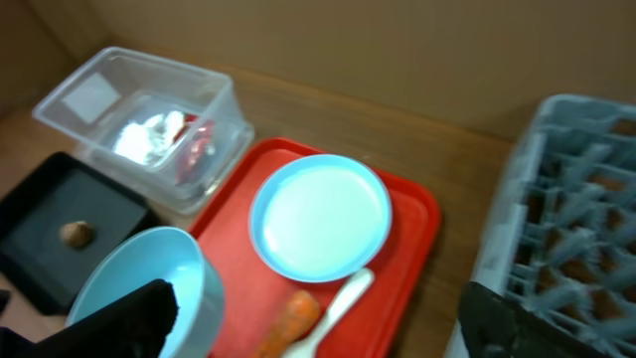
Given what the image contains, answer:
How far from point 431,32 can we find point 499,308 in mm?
390

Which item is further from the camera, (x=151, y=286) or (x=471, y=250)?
(x=471, y=250)

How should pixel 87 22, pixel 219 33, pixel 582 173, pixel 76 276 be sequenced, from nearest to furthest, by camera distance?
pixel 582 173 < pixel 76 276 < pixel 219 33 < pixel 87 22

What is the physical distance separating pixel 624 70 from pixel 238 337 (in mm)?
497

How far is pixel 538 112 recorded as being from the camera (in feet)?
1.191

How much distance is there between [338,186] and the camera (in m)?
0.457

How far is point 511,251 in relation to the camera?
0.281 meters

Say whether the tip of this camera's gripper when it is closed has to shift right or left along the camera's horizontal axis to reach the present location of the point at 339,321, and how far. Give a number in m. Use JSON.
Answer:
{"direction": "right", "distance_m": 0.028}

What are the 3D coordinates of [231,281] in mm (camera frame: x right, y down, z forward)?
(-107, 133, 413)

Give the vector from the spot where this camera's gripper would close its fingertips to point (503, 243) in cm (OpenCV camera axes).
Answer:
(17.2, 2.4, 19.7)

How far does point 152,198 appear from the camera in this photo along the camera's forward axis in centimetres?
50.7

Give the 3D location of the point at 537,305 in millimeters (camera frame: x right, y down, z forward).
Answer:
(224, 128, 321)

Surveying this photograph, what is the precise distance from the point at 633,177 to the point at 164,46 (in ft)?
2.892

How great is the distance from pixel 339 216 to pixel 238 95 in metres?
0.330

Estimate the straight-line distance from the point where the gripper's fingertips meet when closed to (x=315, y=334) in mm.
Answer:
295

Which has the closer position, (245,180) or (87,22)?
(245,180)

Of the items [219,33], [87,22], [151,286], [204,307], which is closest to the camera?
[151,286]

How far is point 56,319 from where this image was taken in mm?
427

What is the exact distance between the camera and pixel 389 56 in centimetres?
45.0

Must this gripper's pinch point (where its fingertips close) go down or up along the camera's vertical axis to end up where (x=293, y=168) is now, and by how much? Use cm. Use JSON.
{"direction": "up", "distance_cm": 4.9}

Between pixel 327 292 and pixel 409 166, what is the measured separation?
212 mm

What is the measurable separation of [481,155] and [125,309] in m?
0.476

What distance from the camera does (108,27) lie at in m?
0.826

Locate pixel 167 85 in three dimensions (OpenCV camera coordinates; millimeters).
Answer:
(-269, -171, 587)

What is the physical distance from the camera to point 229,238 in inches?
17.65

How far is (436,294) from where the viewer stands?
1.196 ft

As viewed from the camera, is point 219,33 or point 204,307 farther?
point 219,33
